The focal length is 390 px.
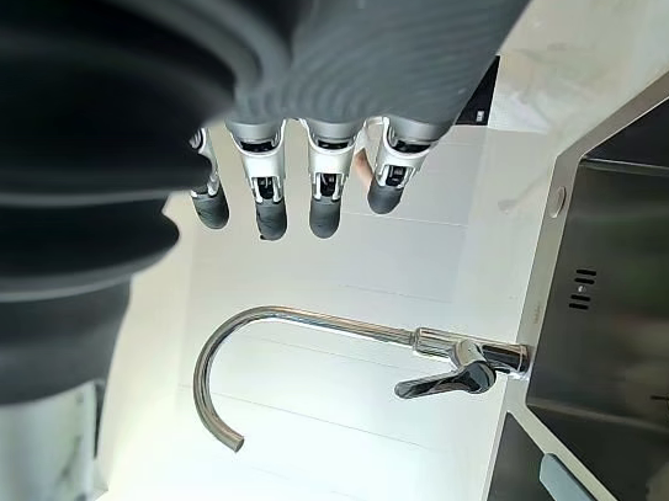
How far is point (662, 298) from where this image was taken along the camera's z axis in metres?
0.446

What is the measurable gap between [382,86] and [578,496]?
39.8cm

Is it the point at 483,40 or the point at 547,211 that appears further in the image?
the point at 547,211

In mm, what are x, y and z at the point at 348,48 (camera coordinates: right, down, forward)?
(2, -38, 77)

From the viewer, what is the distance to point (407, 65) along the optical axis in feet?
0.271

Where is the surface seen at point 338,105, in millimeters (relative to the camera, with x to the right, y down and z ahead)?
(1, -33, 91)

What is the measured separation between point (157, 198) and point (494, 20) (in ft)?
0.222

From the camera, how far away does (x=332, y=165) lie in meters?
0.157

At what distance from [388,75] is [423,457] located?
3.680 feet

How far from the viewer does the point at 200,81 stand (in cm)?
6.4

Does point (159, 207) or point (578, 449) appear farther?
point (578, 449)

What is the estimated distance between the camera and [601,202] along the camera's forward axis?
1.509 feet

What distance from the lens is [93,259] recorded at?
0.178 feet

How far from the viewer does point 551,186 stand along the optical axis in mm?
531

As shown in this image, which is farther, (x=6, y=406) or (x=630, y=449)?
(x=630, y=449)

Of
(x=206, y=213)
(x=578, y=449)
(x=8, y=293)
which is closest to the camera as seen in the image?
(x=8, y=293)

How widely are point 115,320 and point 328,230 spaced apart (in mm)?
131

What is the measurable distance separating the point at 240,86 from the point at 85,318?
0.168 ft

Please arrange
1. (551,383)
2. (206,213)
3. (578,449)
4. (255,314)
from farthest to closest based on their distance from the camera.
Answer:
(255,314) > (551,383) > (578,449) > (206,213)

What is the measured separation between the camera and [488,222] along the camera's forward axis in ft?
3.087

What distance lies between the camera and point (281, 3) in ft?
0.208

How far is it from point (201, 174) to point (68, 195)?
0.024 meters

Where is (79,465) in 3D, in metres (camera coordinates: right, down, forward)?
(-0.048, 0.040, 0.065)
